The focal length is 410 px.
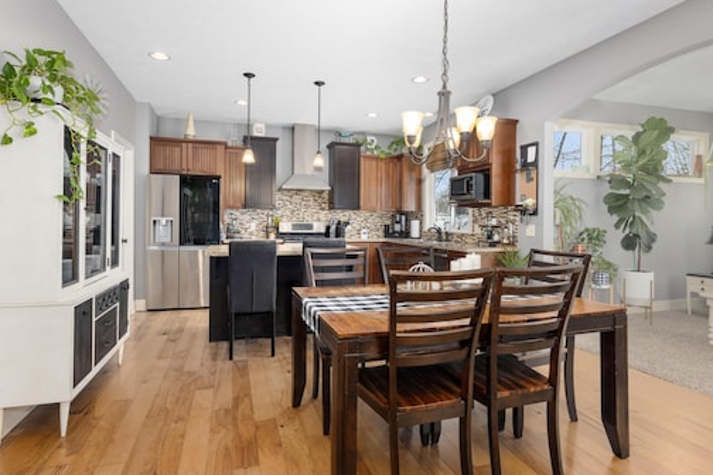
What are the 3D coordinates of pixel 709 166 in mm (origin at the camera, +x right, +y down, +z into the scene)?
(4524, -925, 5437)

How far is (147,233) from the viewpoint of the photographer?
503 centimetres

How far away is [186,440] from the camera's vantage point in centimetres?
216

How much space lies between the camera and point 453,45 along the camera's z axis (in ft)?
11.4

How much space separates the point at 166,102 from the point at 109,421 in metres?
4.06

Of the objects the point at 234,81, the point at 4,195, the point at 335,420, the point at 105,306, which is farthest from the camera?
the point at 234,81

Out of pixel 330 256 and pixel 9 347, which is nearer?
pixel 9 347

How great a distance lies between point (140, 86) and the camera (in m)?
4.49

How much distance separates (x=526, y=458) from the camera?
6.83 ft

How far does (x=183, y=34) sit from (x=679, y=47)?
12.1 feet

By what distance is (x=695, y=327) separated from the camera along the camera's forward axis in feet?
15.4

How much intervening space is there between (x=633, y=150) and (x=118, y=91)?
580 centimetres

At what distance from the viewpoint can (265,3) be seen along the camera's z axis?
2812 millimetres

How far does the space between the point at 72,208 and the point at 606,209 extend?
19.0 feet

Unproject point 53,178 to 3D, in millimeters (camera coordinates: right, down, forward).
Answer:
(-1546, -300, 2029)

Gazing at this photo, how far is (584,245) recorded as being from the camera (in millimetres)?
4908

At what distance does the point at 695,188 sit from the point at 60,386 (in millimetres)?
7394

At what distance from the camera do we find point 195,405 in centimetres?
257

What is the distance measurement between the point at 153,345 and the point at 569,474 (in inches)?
132

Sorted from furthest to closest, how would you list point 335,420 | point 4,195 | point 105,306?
point 105,306
point 4,195
point 335,420

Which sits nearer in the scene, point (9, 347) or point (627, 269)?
point (9, 347)

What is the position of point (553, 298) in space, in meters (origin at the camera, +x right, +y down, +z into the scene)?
(0.99, 0.31, 2.11)

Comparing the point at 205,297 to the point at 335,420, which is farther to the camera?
the point at 205,297
